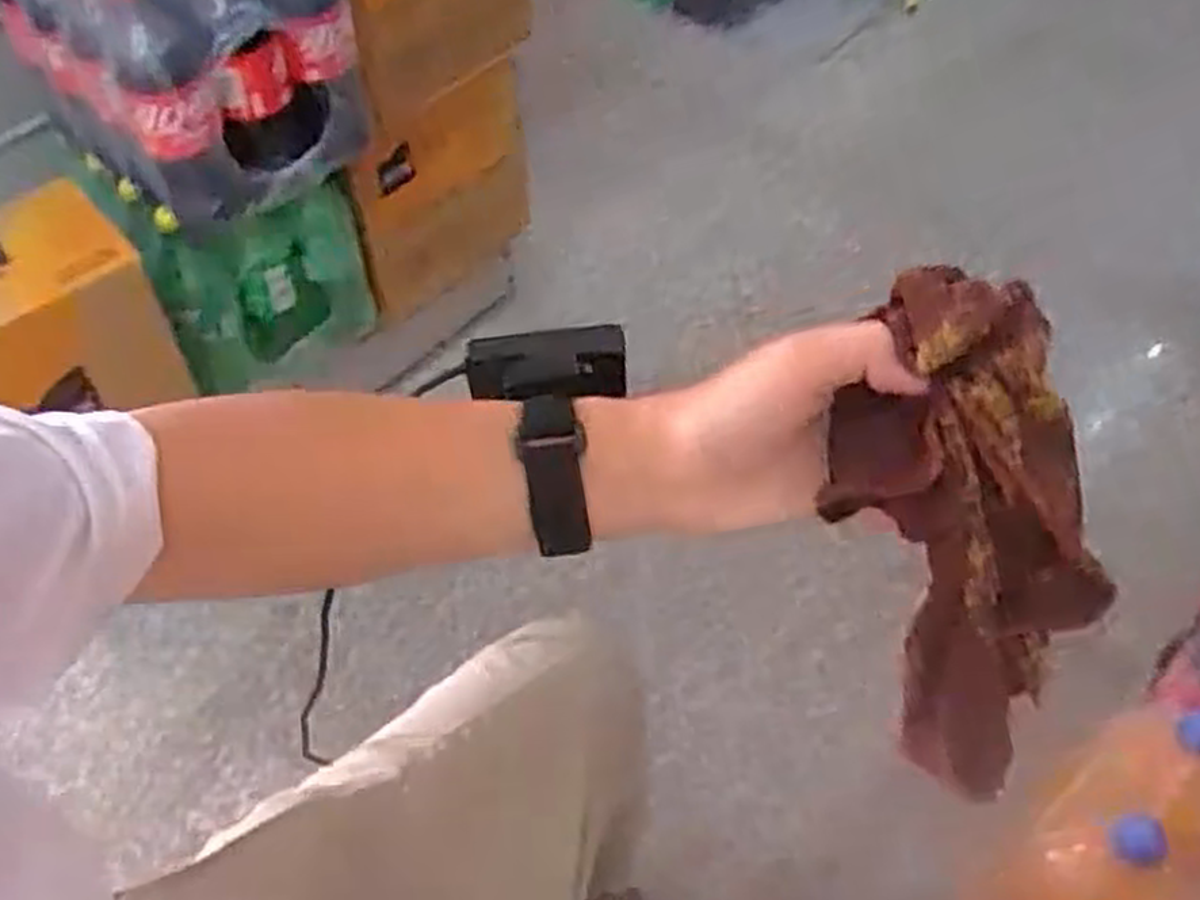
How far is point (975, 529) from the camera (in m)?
0.373
